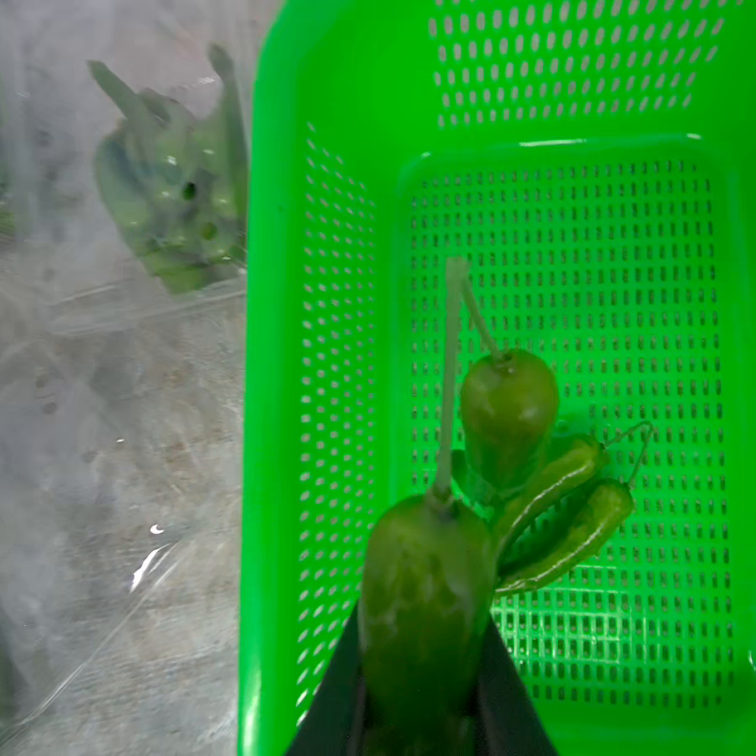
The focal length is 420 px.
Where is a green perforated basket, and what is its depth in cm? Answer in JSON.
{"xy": [741, 198], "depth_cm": 23.5}
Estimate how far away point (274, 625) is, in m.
0.160
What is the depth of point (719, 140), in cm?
23.5
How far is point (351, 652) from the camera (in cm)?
7.1
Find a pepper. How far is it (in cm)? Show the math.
Position in the image: (606, 510)
Opposite edges: (524, 591), (627, 487)
Size in the image = sqrt((627 - 524)^2 + (591 - 487)^2) = 146 px
Physical size: about 7.3 cm
Depth = focal length * physical size / size in the image = 420 * 7.3 / 146 = 21.0 cm
